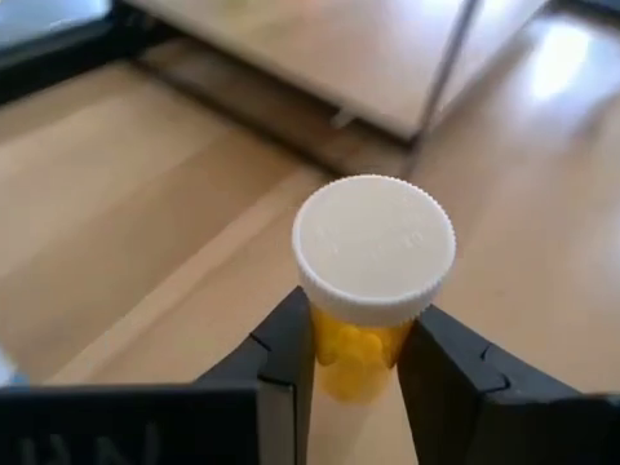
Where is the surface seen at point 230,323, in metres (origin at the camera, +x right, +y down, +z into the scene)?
(-0.032, 0.037, 0.169)

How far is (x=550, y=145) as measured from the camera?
11.58 inches

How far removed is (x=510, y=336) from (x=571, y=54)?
0.365 m

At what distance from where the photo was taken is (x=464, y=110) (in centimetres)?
30.8

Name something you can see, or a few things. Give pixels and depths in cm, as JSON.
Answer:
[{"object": "small orange bottle", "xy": [370, 291], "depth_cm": 6.6}]

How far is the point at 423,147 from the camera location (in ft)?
0.880

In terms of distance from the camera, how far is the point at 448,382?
0.232ft

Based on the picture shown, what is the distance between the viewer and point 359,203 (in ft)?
0.247

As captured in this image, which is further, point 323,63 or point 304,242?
point 323,63

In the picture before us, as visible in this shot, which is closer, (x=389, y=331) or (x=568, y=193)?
(x=389, y=331)

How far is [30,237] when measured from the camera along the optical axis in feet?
0.604

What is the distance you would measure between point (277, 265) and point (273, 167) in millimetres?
67

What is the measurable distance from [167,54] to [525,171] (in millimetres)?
252

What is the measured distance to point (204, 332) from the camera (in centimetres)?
16.5

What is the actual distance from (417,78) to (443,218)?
0.180 m

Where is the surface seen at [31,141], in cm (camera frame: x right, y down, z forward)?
(-14.5, -4.8, 22.1)

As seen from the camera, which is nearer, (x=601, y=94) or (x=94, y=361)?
(x=94, y=361)

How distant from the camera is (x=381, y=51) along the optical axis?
245mm
